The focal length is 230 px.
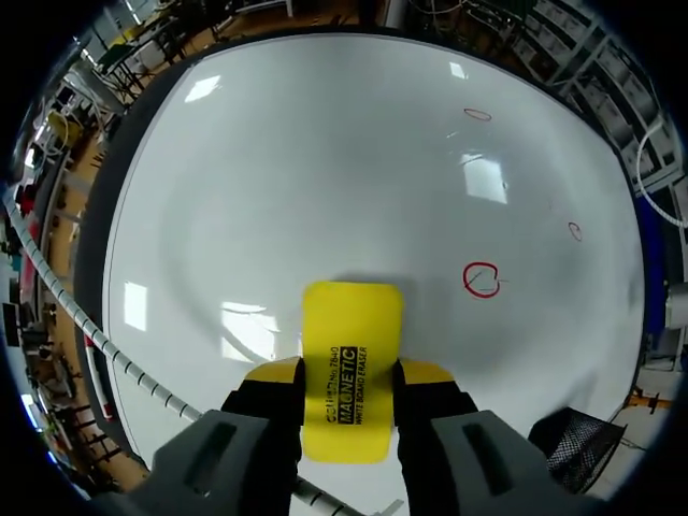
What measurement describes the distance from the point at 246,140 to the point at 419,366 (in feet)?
0.648

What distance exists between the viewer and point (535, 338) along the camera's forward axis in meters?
0.131

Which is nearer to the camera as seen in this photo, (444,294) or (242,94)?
(444,294)

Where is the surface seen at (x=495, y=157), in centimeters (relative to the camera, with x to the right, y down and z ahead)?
(12.8, -9.3, 15.4)

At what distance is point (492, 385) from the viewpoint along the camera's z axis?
0.126 metres

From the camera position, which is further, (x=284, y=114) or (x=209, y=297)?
(x=284, y=114)

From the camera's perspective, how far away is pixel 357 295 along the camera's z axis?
10.4 centimetres

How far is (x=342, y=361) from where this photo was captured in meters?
0.098

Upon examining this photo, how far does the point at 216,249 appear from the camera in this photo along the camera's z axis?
5.47 inches

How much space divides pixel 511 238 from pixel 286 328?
0.175 metres

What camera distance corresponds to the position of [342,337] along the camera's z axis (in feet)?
0.330

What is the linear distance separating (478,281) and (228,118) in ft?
0.821

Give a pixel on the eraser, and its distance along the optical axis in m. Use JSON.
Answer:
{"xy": [352, 355], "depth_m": 0.099}

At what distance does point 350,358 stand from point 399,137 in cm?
15.7

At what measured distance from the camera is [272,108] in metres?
0.158

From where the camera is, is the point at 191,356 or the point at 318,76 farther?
the point at 318,76

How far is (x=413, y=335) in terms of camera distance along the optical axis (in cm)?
13.2

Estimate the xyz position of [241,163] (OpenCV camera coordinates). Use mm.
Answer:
(-84, -77, 149)
